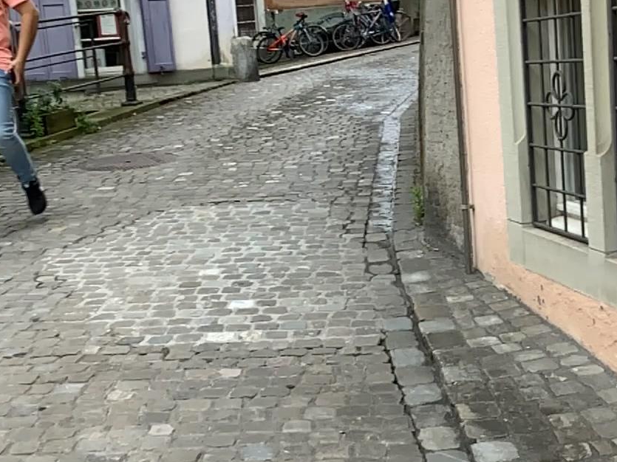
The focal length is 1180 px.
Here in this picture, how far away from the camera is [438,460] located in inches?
126

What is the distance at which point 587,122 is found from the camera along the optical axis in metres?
3.60

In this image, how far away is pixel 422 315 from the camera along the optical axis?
434 cm

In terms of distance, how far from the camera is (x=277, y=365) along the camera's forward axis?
3983mm

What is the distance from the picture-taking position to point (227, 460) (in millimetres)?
3303

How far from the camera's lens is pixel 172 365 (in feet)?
13.3

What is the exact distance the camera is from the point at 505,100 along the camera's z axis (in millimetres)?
4296

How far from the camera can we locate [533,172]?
4201 millimetres
